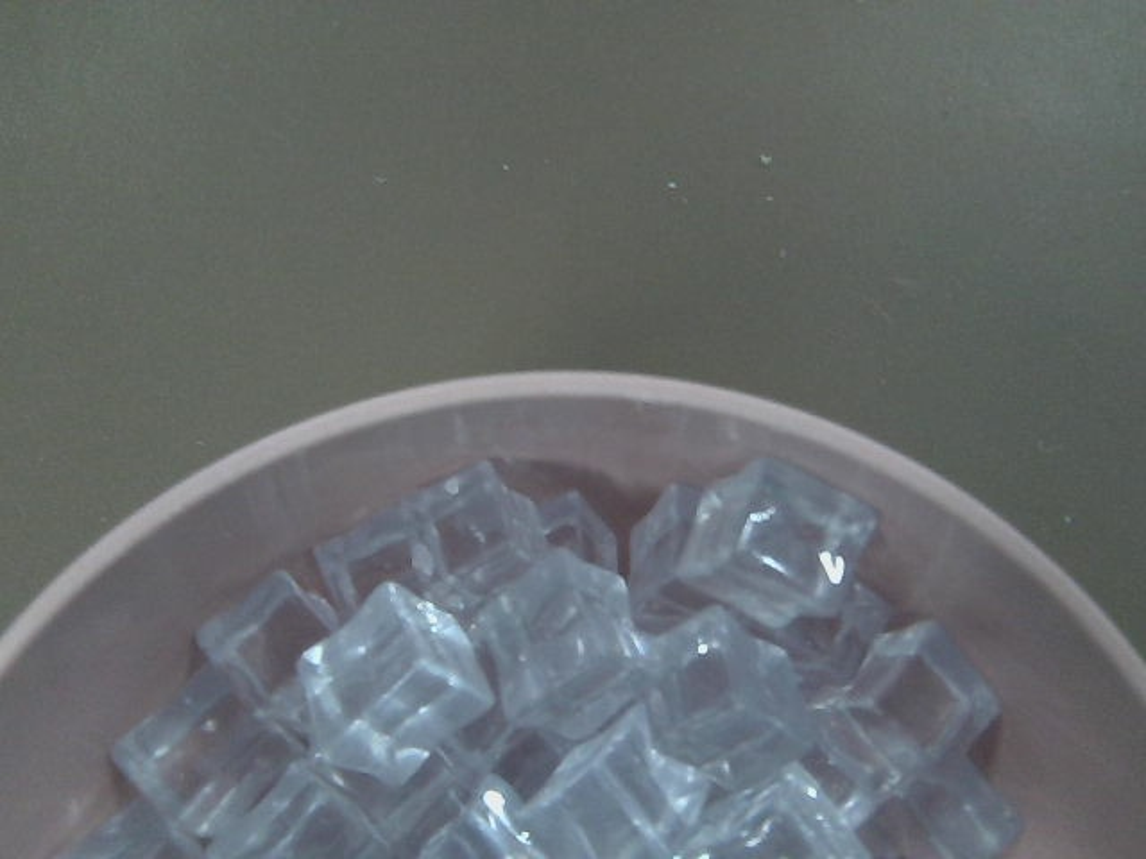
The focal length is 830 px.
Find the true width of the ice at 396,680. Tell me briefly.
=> Around 3 cm across.
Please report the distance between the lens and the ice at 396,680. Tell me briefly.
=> The camera is 14 cm from the ice at 396,680.
